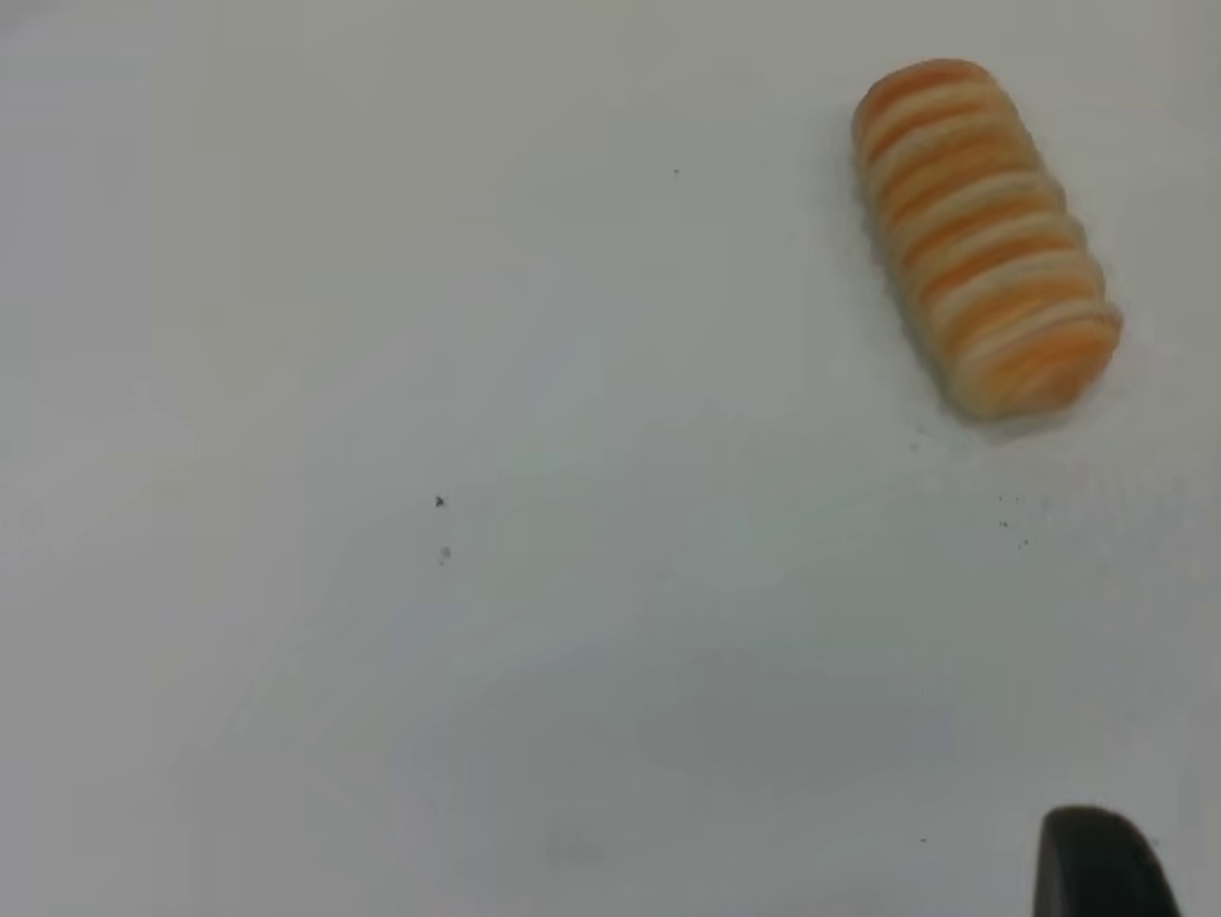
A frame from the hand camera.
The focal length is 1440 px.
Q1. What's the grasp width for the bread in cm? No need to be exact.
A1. 6 centimeters.

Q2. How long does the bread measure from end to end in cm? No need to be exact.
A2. 13 centimeters.

